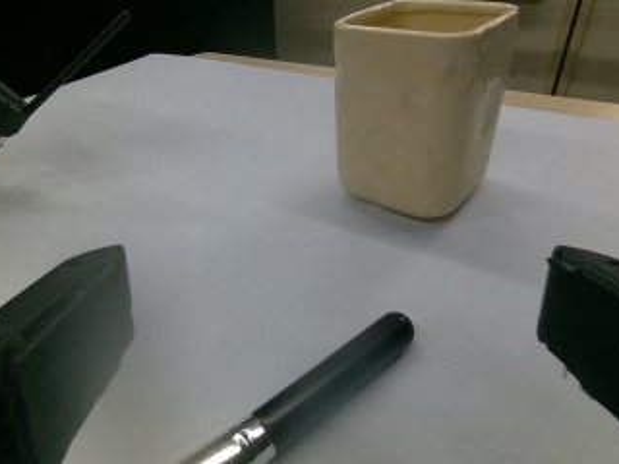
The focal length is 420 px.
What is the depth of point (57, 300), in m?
0.067
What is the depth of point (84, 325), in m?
0.070
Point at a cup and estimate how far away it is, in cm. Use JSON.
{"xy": [422, 53], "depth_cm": 19.8}
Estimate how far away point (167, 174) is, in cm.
33.7
